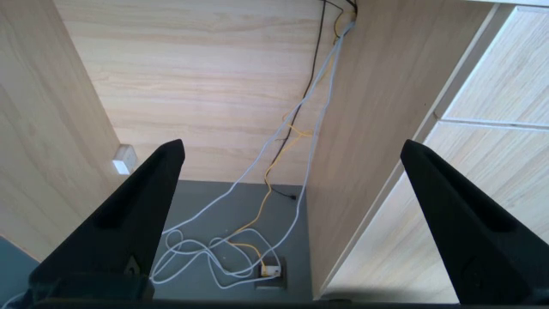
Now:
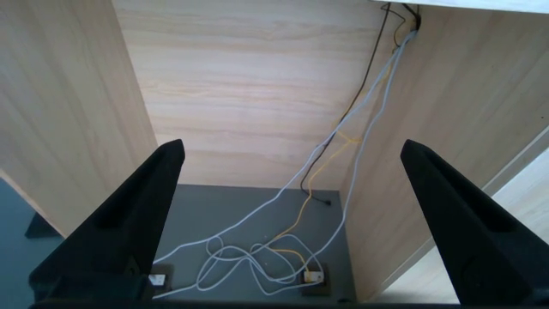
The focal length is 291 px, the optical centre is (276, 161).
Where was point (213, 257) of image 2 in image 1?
[171, 251]
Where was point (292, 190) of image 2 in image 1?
[256, 185]
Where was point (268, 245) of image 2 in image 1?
[228, 239]
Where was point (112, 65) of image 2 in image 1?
[52, 57]
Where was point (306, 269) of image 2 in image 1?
[262, 264]
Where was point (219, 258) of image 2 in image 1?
[177, 252]
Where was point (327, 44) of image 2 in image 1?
[270, 35]
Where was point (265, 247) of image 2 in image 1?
[224, 241]
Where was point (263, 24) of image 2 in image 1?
[204, 15]
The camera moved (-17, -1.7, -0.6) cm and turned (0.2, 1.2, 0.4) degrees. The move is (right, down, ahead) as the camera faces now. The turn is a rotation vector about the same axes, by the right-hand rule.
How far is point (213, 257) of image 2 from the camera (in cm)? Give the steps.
In image 1: (171, 251)
Lens distortion: small
Corrected for the turn = (171, 251) rotated by (-0.2, -1.2, -0.4) degrees = (165, 254)
Parallax in x = 165 - 213 = -48 px
Pixels from centre = 165 - 276 = -111 px
Depth = (focal length · move right - pixels from centre · move ahead) / parallax = (291 · (-17) - (-111) · (-0.6)) / (-48) = (-4947 - 66.6) / (-48) = -5013.6 / (-48) = 104.5 cm
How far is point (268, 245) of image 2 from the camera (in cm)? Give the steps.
In image 1: (228, 239)
Lens distortion: small
Corrected for the turn = (228, 239) rotated by (-0.2, -1.2, -0.4) degrees = (222, 241)
Parallax in x = 222 - 268 = -46 px
Pixels from centre = 222 - 276 = -54 px
Depth = (focal length · move right - pixels from centre · move ahead) / parallax = (291 · (-17) - (-54) · (-0.6)) / (-46) = (-4947 - 32.4) / (-46) = -4979.4 / (-46) = 108.2 cm
